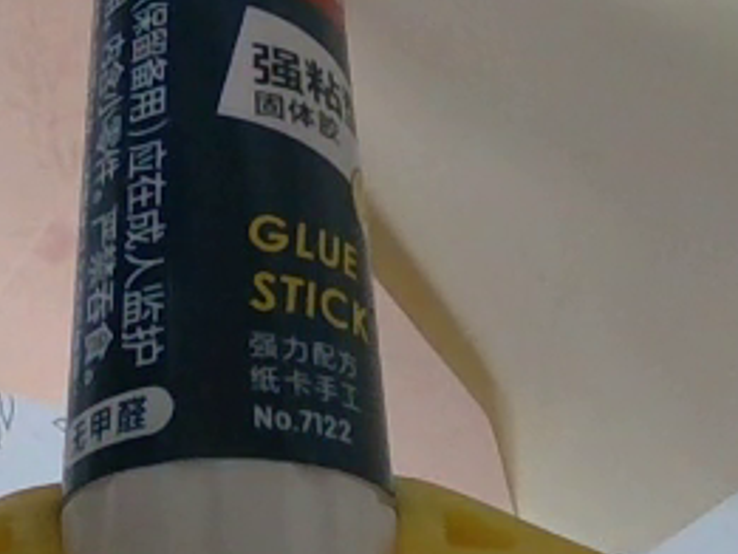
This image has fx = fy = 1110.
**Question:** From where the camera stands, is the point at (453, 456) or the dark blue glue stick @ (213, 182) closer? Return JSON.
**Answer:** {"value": "dark blue glue stick @ (213, 182)"}

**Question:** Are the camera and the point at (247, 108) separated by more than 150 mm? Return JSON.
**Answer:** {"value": false}

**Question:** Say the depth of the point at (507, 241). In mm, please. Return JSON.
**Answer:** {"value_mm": 155}

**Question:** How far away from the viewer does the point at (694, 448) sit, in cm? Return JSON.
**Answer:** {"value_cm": 16.5}

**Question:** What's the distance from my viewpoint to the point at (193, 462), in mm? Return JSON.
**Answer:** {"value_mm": 76}

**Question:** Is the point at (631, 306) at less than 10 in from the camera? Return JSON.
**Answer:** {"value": true}

